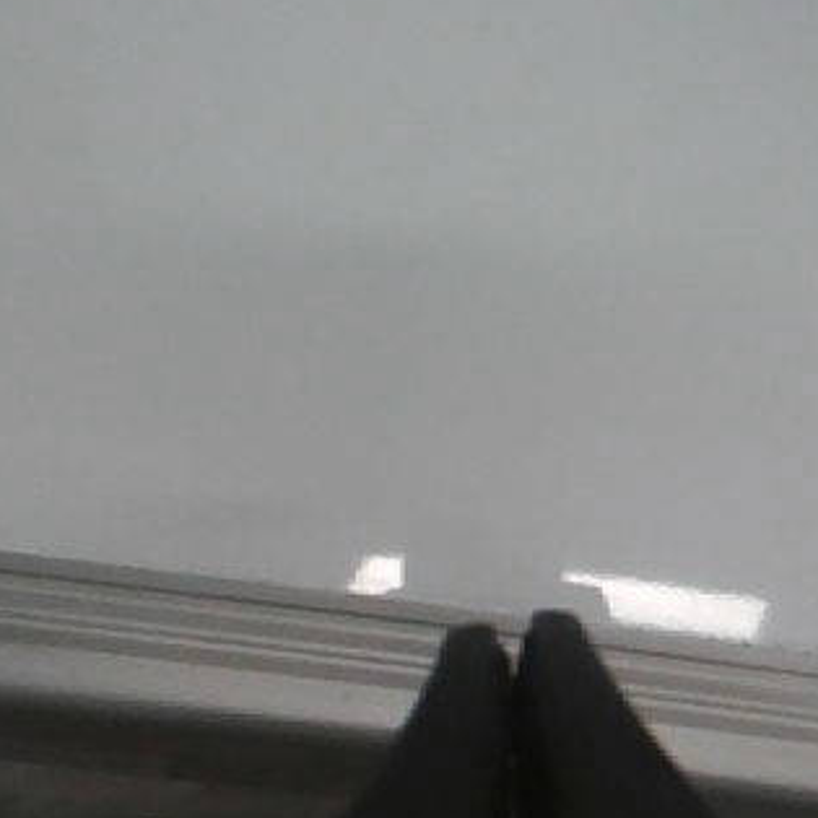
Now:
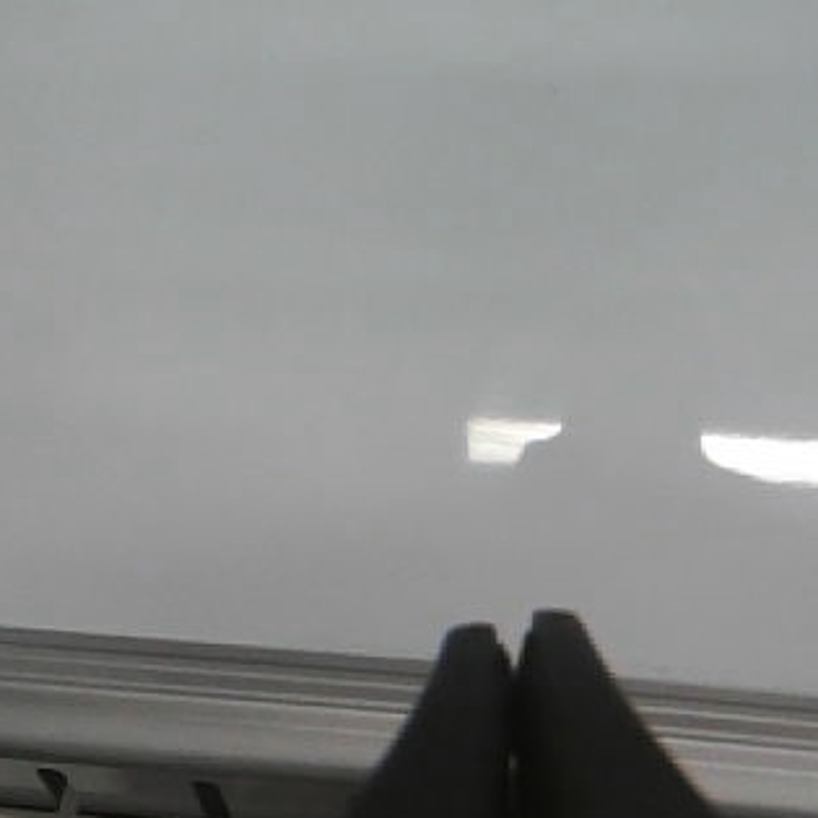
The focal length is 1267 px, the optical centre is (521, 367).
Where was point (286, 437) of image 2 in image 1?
[96, 333]
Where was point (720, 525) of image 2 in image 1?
[585, 462]
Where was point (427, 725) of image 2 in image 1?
on the gripper
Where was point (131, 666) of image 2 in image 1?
out of view
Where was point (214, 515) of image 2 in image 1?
out of view
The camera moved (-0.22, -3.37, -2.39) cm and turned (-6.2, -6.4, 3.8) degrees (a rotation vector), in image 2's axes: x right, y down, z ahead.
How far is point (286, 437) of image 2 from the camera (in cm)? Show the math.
Match in image 1: (96, 333)
Lens distortion: small
With the camera's turn undone = (96, 333) rotated by (6.2, 6.4, -3.8) degrees = (240, 221)
Shift in y = 221 - 437 = -216 px
Pixels from centre = 221 - 367 = -146 px
Depth = (focal length · move down - pixels from centre · move ahead) / shift = (1267 · (-3.37) - (-146) · (-2.39)) / (-216) = (-4269.79 - 348.94) / (-216) = -4618.73 / (-216) = 21.4 cm
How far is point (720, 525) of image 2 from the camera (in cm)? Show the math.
Match in image 1: (585, 462)
Lens distortion: small
With the camera's turn undone = (585, 462) rotated by (6.2, 6.4, -3.8) degrees = (730, 316)
Shift in y = 316 - 525 = -209 px
Pixels from centre = 316 - 367 = -51 px
Depth = (focal length · move down - pixels from centre · move ahead) / shift = (1267 · (-3.37) - (-51) · (-2.39)) / (-209) = (-4269.79 - 121.89) / (-209) = -4391.68 / (-209) = 21.0 cm
